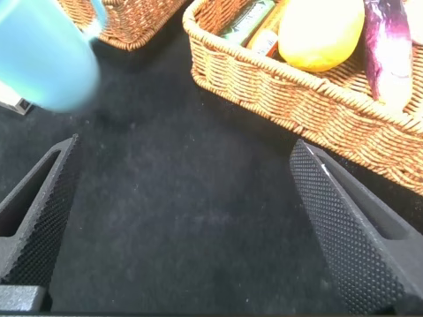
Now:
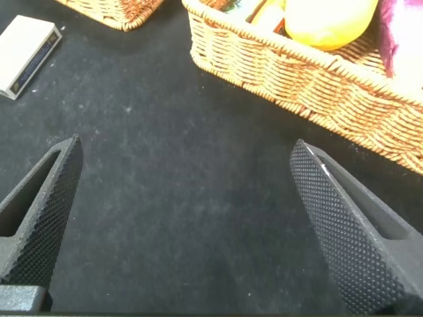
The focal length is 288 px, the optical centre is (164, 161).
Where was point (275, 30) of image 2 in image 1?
[269, 54]
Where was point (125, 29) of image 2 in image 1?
[129, 49]
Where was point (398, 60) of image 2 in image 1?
[382, 82]
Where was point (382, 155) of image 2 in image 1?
[370, 169]
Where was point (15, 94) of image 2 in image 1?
[24, 110]
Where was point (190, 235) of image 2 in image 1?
[191, 244]
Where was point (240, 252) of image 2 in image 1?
[238, 261]
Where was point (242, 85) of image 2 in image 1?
[239, 102]
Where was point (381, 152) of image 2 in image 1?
[369, 166]
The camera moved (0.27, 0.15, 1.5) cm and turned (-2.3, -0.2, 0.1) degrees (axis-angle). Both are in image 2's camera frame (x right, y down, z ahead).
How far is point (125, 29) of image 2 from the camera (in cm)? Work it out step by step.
Same point in image 1: (129, 49)
Lens distortion: small
Corrected for the turn = (129, 49) rotated by (2.3, 0.2, -0.1) degrees = (129, 36)
Shift in y = 36 - 29 = 7 px, too small to triangulate
Depth by eye ≈ 31.4 cm
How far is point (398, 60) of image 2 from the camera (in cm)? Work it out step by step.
Same point in image 1: (382, 82)
Lens distortion: small
Corrected for the turn = (382, 82) rotated by (2.3, 0.2, -0.1) degrees = (386, 69)
Shift in x = 386 - 398 = -12 px
Pixels from centre = 386 - 164 = 222 px
Depth = (focal length * move right - pixels from centre * move ahead) / shift = (288 * 0.27 - 222 * 1.5) / (-12) = (77.76 - 333) / (-12) = -255.24 / (-12) = 21.3 cm
